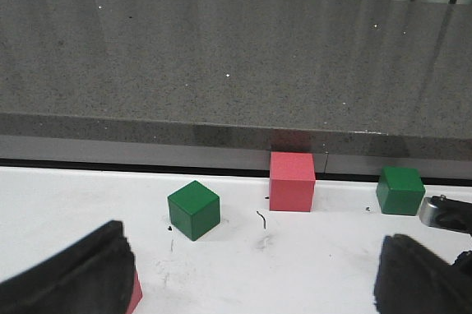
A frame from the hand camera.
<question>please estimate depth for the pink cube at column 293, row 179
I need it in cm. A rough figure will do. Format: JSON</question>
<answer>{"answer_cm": 53}</answer>
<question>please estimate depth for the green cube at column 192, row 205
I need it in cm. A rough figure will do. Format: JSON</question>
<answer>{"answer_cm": 50}</answer>
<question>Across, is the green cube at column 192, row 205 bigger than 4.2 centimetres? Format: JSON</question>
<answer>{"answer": true}</answer>
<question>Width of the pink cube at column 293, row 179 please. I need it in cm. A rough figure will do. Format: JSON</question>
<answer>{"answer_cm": 6}</answer>
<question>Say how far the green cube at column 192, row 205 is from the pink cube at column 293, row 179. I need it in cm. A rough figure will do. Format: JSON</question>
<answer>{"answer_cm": 13}</answer>
